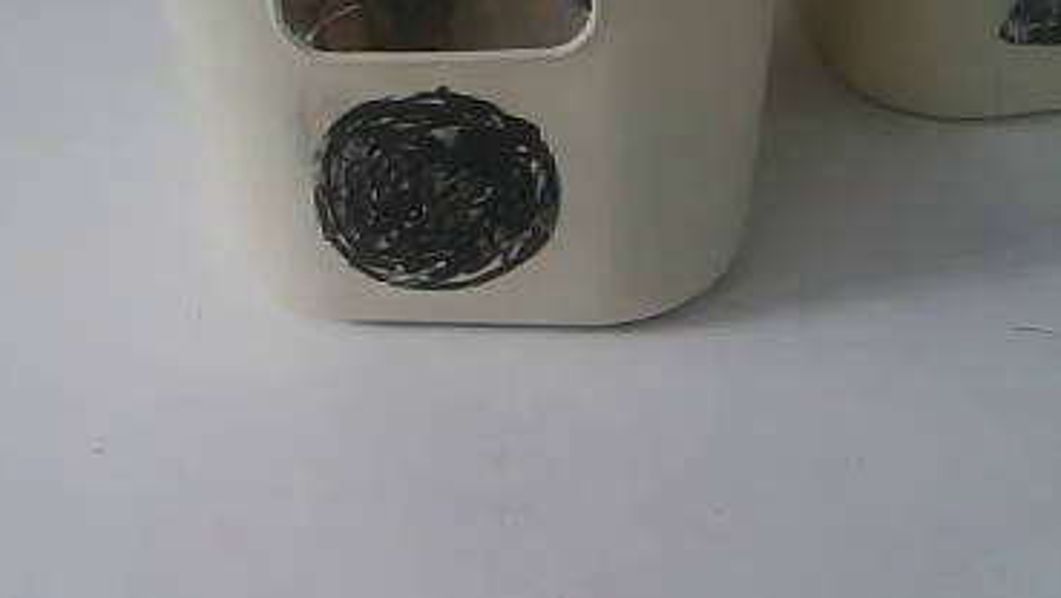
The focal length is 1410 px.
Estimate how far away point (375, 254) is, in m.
0.420
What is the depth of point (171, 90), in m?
0.604
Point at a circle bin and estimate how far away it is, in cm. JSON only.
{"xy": [516, 171], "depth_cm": 38.9}
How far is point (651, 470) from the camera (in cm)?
38.7
